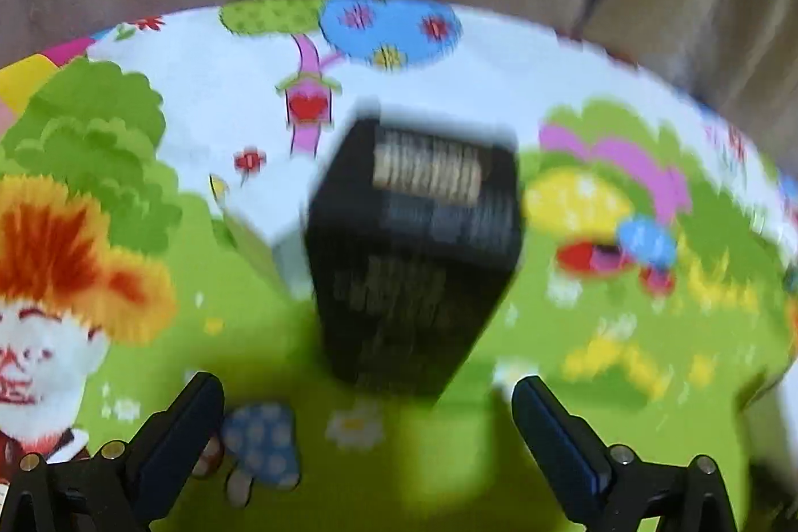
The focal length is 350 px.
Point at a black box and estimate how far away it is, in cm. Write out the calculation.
Location: (413, 255)
Edge pixels: (304, 237), (510, 281)
Apparent size = sqrt((510 - 304)**2 + (281 - 237)**2) = 211 px
True size ~ 3.6 cm
Distance = focal length * true size / apparent size = 350 * 3.6 / 211 = 6.0 cm
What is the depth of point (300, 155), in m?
0.144
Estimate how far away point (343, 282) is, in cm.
6.8
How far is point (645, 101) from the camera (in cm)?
20.1
